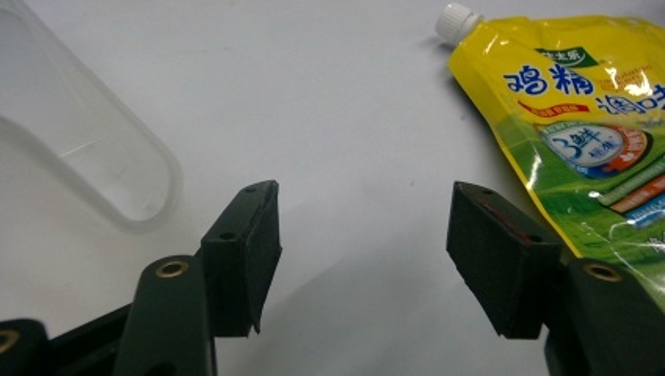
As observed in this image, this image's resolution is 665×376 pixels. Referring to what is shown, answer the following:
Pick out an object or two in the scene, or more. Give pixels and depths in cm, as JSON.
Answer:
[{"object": "white cap", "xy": [457, 21], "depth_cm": 19.9}, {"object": "bare white counter", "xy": [345, 102], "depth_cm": 18.2}]

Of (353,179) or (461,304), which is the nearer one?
(461,304)

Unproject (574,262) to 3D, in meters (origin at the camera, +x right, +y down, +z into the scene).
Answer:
(0.047, 0.014, 0.065)

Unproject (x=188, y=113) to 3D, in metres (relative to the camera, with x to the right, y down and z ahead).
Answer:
(-0.076, -0.039, 0.179)

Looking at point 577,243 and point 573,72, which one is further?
point 573,72

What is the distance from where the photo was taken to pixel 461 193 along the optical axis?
9.1 centimetres

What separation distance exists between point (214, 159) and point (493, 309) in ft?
0.423

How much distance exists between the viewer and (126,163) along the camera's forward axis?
157mm

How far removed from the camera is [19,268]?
0.126 metres

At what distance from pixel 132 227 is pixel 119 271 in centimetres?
1.8

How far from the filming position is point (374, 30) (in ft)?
0.759

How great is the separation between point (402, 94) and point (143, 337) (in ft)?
0.551

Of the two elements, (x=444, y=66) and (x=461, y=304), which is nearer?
(x=461, y=304)

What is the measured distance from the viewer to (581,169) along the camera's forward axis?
0.131 meters

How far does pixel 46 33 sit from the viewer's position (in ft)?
0.778

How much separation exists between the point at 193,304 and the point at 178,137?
131 millimetres

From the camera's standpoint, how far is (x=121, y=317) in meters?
0.063

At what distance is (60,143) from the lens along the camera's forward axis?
0.167 meters
